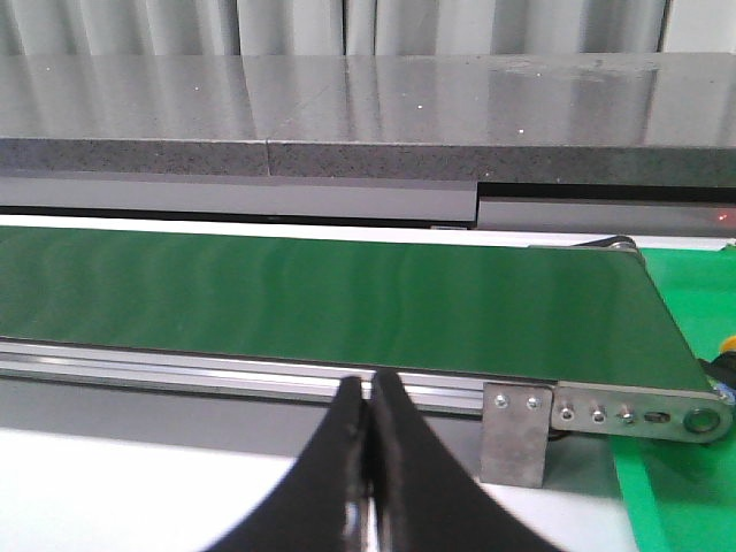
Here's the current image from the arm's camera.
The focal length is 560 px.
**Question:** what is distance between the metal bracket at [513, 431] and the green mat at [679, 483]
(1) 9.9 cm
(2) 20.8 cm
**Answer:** 1

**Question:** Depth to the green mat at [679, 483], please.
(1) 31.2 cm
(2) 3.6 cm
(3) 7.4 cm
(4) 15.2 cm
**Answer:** 1

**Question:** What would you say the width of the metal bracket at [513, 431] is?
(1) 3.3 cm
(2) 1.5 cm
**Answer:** 1

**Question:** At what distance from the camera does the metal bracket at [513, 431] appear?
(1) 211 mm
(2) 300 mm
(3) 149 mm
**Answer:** 2

